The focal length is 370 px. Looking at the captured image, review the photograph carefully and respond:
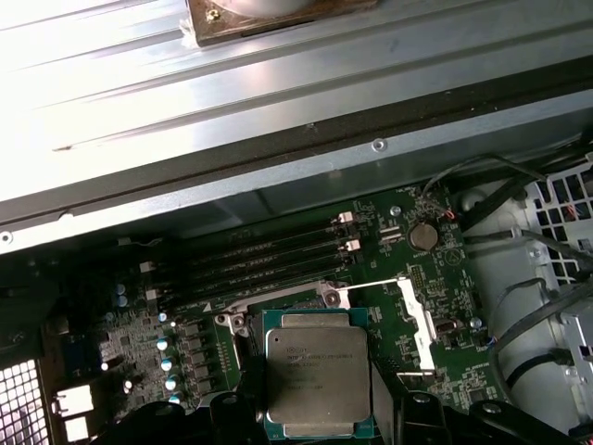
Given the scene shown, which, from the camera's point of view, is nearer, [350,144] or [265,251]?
[350,144]

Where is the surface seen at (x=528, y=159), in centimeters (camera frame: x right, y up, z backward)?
(17.0, 4.9, -26.5)

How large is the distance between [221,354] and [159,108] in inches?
8.11

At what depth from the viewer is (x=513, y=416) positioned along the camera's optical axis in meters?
0.095

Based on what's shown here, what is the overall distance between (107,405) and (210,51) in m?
0.290

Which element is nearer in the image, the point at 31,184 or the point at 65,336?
the point at 65,336

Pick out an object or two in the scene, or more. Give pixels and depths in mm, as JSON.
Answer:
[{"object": "cpu", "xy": [317, 372], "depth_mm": 149}, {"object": "open cover", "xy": [400, 316], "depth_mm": 271}]

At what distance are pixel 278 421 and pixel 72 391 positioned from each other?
17.4cm

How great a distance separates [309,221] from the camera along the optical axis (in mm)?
278

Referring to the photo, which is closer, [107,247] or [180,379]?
[107,247]

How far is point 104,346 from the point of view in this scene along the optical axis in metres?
0.273

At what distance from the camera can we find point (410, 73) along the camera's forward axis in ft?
0.996

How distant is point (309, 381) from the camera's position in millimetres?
149

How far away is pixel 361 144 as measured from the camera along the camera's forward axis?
0.130 m

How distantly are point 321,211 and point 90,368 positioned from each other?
0.207 m

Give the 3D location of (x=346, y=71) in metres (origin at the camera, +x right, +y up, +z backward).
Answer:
(0.041, 0.130, -0.305)

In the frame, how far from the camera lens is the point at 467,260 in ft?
0.898

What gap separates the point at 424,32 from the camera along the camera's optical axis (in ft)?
1.008
